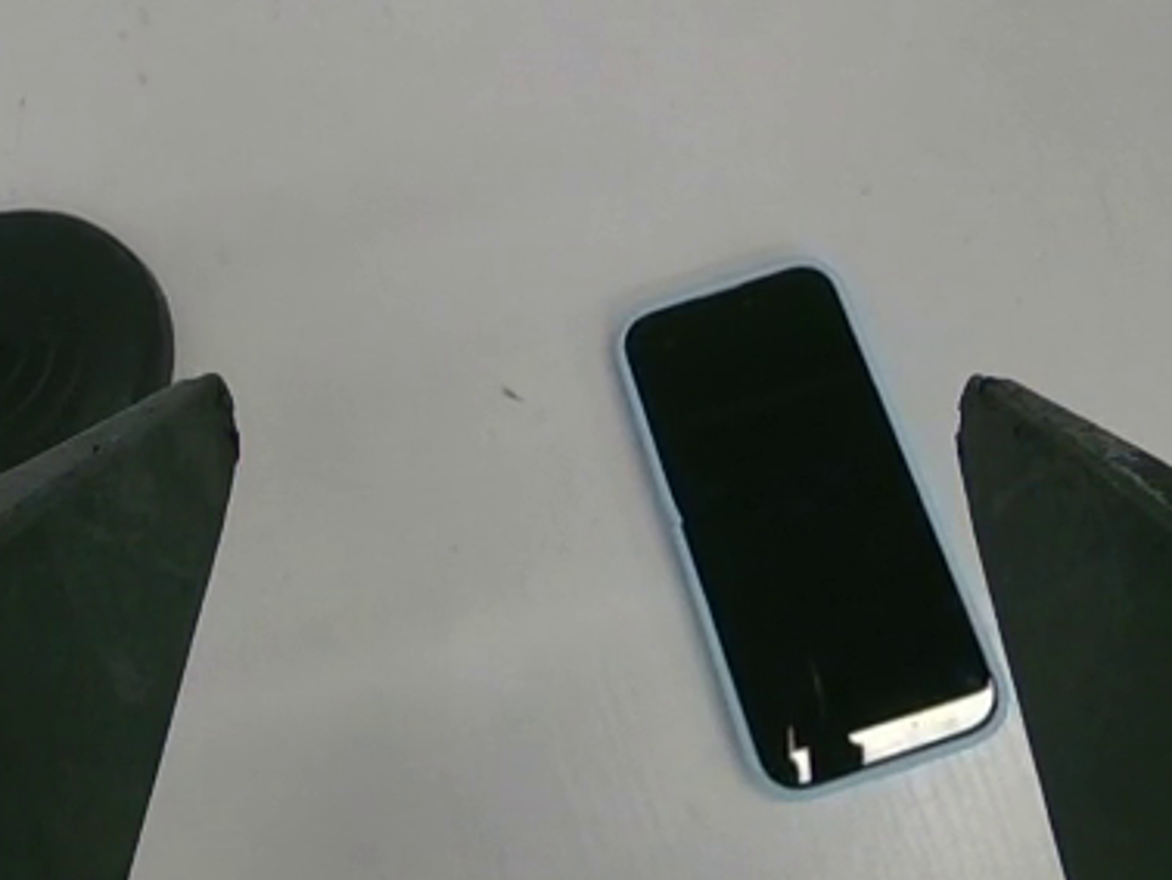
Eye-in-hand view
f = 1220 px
**Fingers open to 0.1m. Is the phone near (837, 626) too wide for them?
[A] Yes
[B] No**
B

**Which way, right or left, should the phone be shifted to be centred horizontally in the image?
[A] right
[B] left**
B

